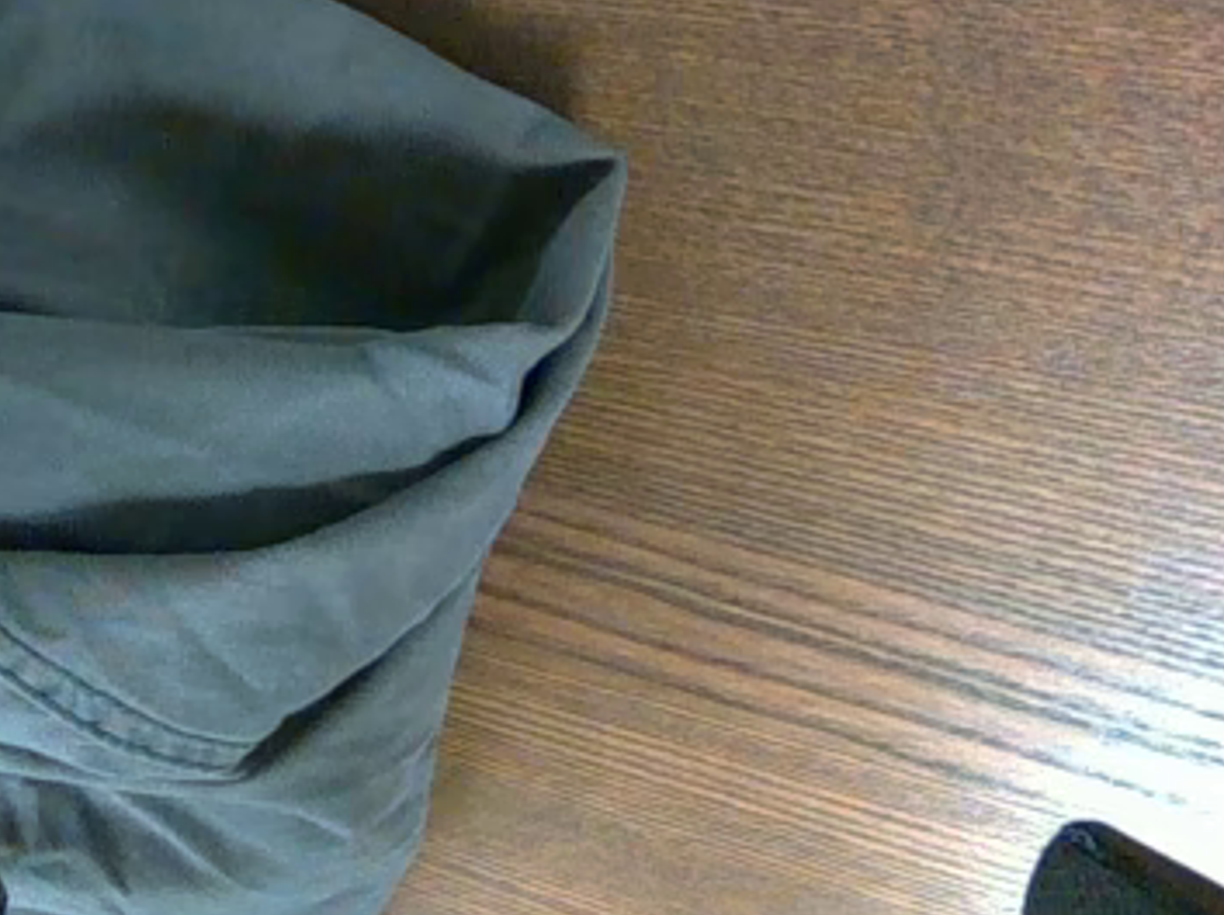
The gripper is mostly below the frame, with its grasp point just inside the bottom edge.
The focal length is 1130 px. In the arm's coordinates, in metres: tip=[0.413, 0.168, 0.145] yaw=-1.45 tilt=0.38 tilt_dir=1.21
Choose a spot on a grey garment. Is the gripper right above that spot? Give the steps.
Grey garment: at (26, 438)
Going straight down, the gripper lands at: (754, 456)
Offset right in the image: about -0.102 m
Offset up in the image: about 0.016 m
Image right, in the arm's axes = (cos(yaw), sin(yaw)) = (cos(-1.45), sin(-1.45)) = (0.121, -0.993)
Image up, in the arm's axes = (-sin(yaw), cos(yaw)) = (0.993, 0.121)
Move = offset right * image right + offset up * image up = -0.102 * (0.121, -0.993) + 0.016 * (0.993, 0.121) = (0.004, 0.103) m
New position = tip + move = (0.413, 0.168) + (0.004, 0.103) = (0.417, 0.271) m
Distance to move = sqrt(0.004^2 + 0.103^2) = 0.103 m
Lined up (within 0.02 m)? 0.103 >= 0.02, so no
